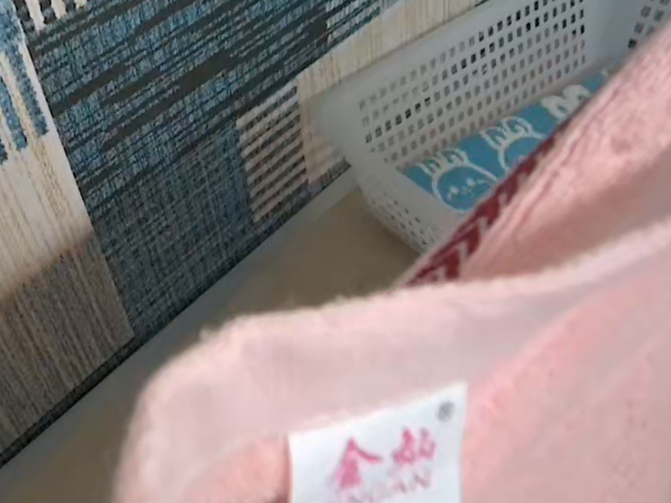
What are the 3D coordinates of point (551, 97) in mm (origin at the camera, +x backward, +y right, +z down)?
(-599, 168, -123)

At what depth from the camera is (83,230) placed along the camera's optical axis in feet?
1.403

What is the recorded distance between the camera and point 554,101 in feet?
1.953

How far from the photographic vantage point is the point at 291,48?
521mm

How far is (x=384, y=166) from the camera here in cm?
46.4

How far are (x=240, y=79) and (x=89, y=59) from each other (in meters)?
0.142

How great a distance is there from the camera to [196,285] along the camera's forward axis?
551 millimetres

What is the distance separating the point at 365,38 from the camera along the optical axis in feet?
1.945

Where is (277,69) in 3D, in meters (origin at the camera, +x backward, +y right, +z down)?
(-0.518, -0.048, -0.137)

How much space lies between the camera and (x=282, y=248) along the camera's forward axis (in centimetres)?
56.4

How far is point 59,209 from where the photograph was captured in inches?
15.87

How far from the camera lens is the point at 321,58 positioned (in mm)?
556

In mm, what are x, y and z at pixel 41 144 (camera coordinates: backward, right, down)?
(-371, -181, -61)

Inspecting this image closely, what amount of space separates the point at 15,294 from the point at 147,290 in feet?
0.386
